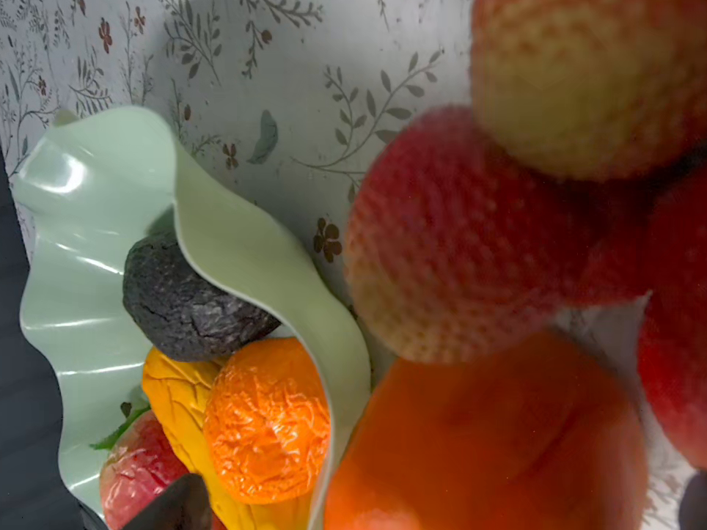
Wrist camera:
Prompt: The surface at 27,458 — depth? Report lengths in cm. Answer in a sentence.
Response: The distance from the camera to the surface at 27,458 is 62.3 centimeters.

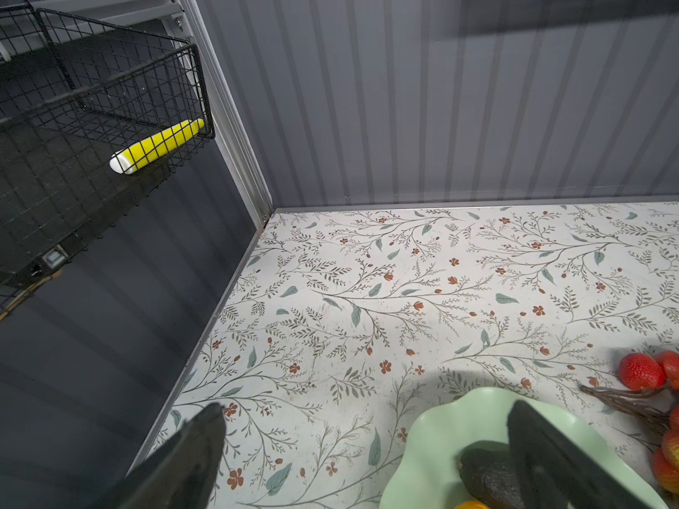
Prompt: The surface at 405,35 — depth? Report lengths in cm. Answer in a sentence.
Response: The distance from the camera to the surface at 405,35 is 44.5 centimeters.

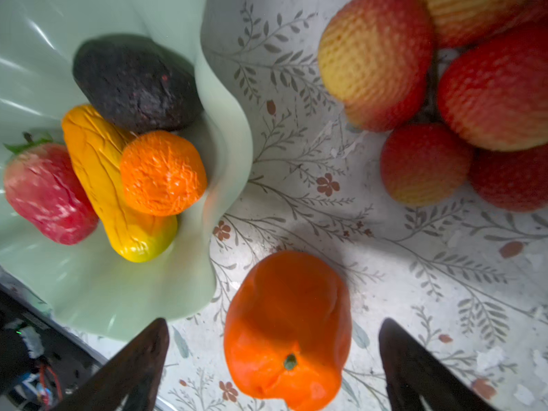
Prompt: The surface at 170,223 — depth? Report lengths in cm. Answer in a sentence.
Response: The distance from the camera to the surface at 170,223 is 17.0 centimeters.

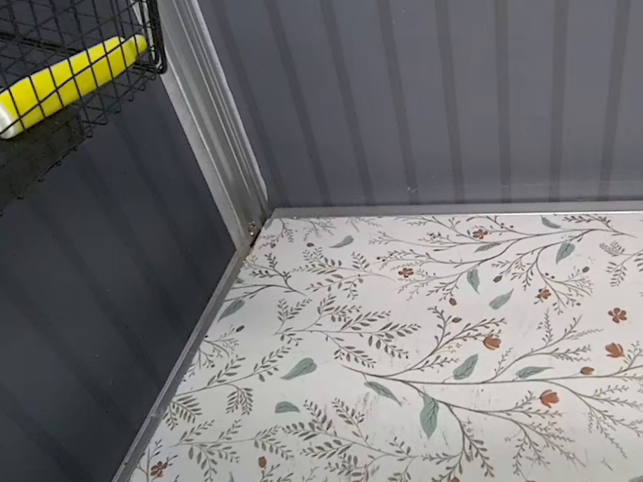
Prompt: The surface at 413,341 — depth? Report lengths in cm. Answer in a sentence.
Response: The distance from the camera to the surface at 413,341 is 49.5 centimeters.

